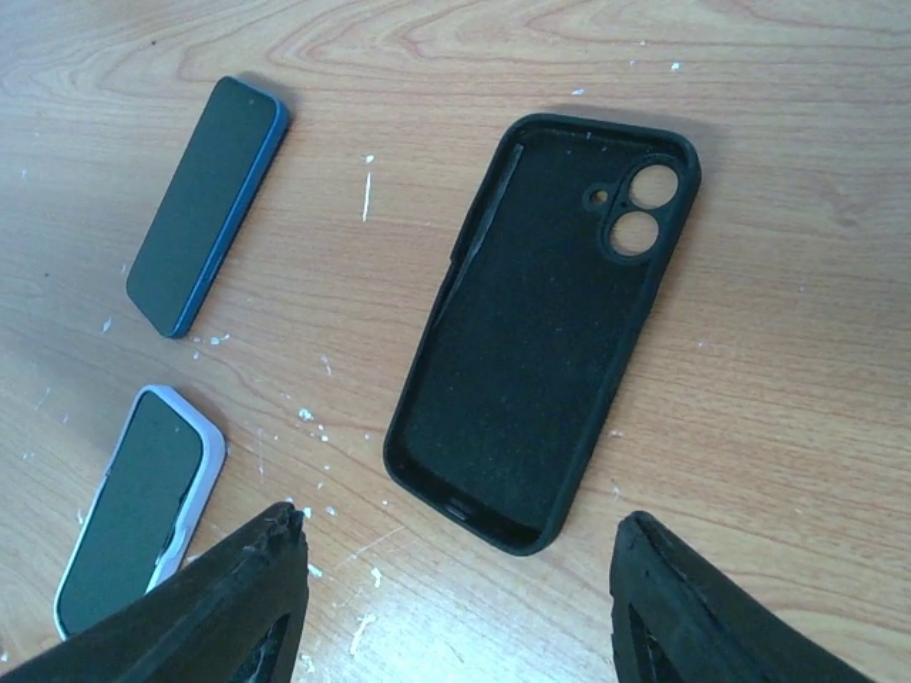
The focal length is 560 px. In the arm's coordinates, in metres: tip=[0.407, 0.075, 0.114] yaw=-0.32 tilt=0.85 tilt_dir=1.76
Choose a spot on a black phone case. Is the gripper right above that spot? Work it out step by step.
Black phone case: at (538, 313)
Going straight down, the gripper lands at: (618, 500)
Gap right in the picture ≈ -0.023 m
Gap up in the picture ≈ 0.065 m
Picture right, in the arm's axes = (cos(yaw), sin(yaw)) = (cos(-0.32), sin(-0.32)) = (0.949, -0.315)
Picture up, in the arm's axes = (-sin(yaw), cos(yaw)) = (0.315, 0.949)
Move = gap right · picture right + gap up · picture up = -0.023 · (0.949, -0.315) + 0.065 · (0.315, 0.949) = (-0.001, 0.069) m
New position = tip + move = (0.407, 0.075) + (-0.001, 0.069) = (0.406, 0.144) m
Distance to move = √((-0.001)² + 0.069²) = 0.069 m
Lined up (within 0.02 m)? 0.069 ≥ 0.02, so no
